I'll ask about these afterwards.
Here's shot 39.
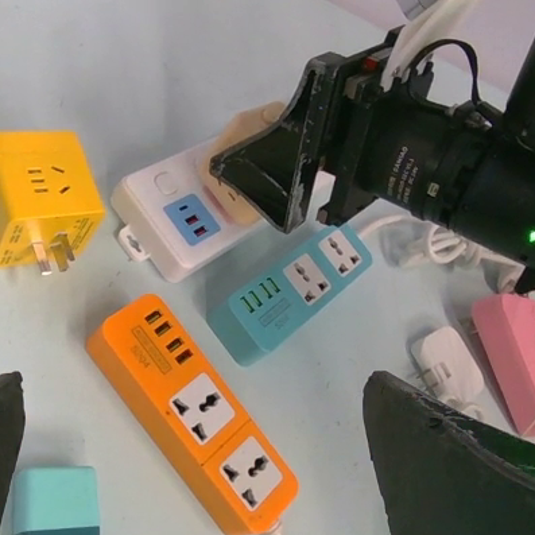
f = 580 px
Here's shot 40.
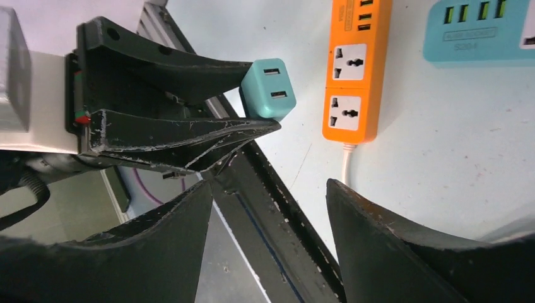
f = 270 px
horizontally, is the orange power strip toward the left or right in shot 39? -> Left.
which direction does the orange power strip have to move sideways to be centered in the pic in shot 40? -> Left.
